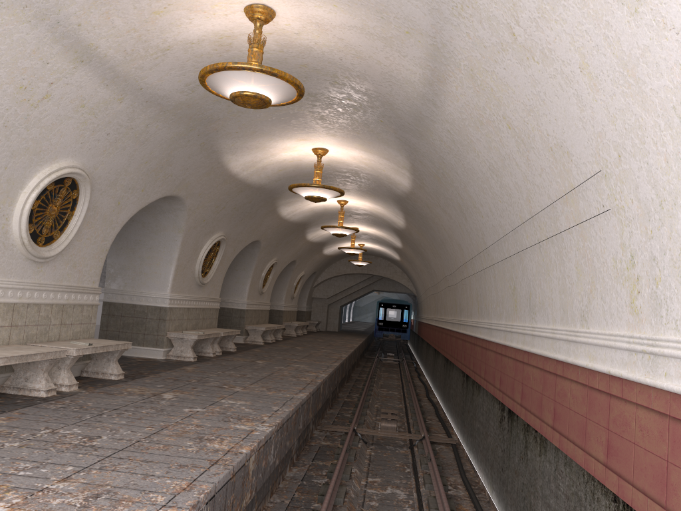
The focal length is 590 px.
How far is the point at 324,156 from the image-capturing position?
36.0 ft

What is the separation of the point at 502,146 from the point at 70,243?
17.9ft

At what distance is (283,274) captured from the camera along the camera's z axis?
22.9 m

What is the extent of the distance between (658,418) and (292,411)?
4695 millimetres

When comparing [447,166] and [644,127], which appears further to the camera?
[447,166]

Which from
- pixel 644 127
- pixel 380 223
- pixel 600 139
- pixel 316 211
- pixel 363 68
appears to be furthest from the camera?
pixel 380 223

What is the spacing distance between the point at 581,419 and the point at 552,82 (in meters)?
2.30

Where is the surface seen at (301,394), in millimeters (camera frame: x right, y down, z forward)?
(-542, 1931, 8212)

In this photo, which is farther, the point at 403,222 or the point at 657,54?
the point at 403,222

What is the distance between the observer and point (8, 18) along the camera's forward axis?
4.77 meters

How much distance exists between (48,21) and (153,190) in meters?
4.09

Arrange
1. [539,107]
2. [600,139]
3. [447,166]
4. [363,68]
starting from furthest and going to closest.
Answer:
[447,166]
[363,68]
[539,107]
[600,139]

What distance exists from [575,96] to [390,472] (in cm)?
680

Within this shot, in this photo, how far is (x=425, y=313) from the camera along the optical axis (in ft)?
77.4

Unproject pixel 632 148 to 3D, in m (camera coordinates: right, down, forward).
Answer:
(1.53, -0.56, 3.10)

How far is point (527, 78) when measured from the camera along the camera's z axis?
13.3ft

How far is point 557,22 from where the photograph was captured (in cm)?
329

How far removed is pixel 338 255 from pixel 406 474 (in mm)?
19200

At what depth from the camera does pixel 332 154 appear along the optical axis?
10765 millimetres

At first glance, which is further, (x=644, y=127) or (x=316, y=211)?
(x=316, y=211)

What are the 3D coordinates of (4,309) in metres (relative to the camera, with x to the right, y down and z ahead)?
(-3.67, 0.59, 6.46)

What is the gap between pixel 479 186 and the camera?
681cm

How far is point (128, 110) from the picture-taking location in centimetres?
693
